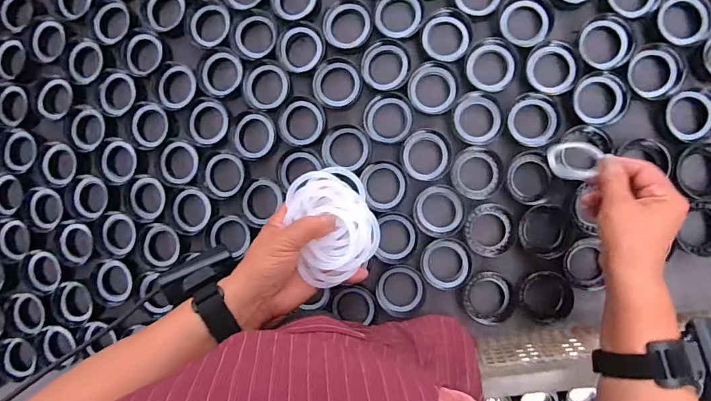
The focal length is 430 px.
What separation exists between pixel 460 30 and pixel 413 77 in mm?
89

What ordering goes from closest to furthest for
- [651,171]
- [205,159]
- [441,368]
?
[651,171], [441,368], [205,159]

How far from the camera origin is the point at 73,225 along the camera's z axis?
671 mm

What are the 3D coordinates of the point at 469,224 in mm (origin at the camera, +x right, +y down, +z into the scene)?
(155, 33, 569)

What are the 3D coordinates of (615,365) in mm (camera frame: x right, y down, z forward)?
(241, 153, 383)

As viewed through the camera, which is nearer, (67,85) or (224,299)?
(224,299)

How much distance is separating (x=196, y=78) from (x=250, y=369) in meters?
0.431

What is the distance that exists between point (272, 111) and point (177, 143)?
15.6cm

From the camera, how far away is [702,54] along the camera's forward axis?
538 mm

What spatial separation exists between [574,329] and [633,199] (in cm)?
31.2

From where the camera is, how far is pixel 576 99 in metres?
0.552

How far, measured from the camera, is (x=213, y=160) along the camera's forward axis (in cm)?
62.3

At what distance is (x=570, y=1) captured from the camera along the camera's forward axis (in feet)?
1.843

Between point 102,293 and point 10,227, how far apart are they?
196 mm

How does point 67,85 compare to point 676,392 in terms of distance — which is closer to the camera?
point 676,392

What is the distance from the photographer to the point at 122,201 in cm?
66.1

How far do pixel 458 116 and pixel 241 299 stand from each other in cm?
36.2

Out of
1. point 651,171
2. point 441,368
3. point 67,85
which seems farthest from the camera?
point 67,85

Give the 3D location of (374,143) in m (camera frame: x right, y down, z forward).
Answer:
(0.027, -0.079, 0.591)

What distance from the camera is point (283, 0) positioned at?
0.620 m

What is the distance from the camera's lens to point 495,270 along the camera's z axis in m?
0.570

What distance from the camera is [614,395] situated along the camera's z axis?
1.200ft

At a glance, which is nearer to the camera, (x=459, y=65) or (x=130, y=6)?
(x=459, y=65)
